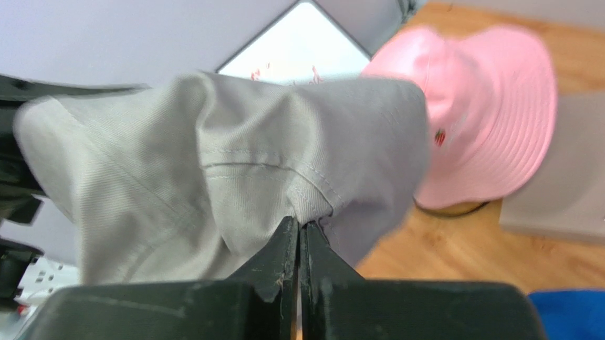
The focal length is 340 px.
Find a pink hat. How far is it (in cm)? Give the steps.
Pixel: (482, 75)
Endpoints: (445, 39), (510, 193)
Size in pixels = sqrt((510 - 445)^2 + (193 - 39)^2) = 167 px
Physical size ≈ 19.0 cm
Distance = focal length * physical size / size in pixels = 340 * 19.0 / 167 = 38.7 cm
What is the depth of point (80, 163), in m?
0.176
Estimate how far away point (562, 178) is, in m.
0.446
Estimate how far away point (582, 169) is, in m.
0.442
